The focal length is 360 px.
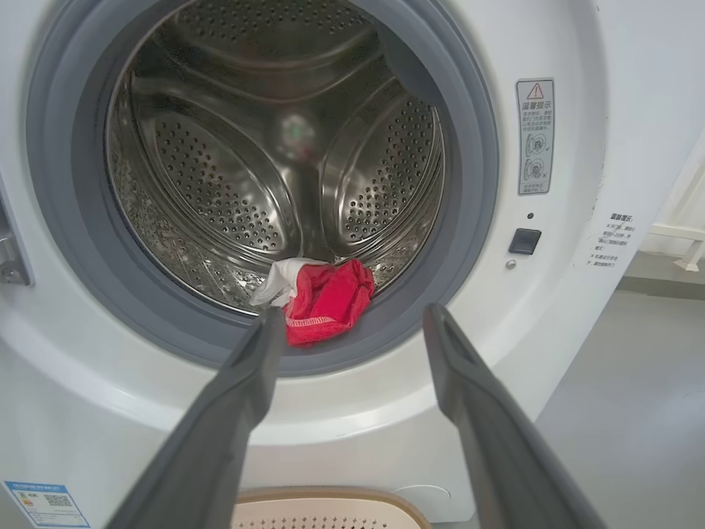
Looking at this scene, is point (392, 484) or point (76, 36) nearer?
point (76, 36)

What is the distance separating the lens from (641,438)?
27.12 inches

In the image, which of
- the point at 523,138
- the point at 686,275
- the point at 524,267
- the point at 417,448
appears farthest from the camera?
the point at 686,275

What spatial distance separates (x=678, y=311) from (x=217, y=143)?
1443mm

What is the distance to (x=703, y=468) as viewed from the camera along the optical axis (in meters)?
0.640

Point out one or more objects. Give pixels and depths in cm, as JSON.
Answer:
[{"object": "grey gasket", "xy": [67, 221], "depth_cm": 23.8}, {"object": "steel drum", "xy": [235, 169], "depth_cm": 57.4}]

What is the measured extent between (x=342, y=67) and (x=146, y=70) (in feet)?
0.856

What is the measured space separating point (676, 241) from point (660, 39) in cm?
148.9

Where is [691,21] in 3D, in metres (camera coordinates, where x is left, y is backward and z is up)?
(-0.203, -0.195, 0.145)

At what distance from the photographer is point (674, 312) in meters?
1.127

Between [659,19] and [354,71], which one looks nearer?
[659,19]

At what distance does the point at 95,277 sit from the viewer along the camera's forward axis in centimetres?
26.3

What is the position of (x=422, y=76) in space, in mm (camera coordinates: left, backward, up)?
(-47, -236, 127)

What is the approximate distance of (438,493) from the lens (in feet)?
1.435

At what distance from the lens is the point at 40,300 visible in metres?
0.270

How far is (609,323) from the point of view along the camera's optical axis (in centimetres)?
103.2

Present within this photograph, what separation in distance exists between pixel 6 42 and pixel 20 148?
0.061 meters

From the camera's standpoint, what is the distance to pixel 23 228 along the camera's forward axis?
23.9 centimetres
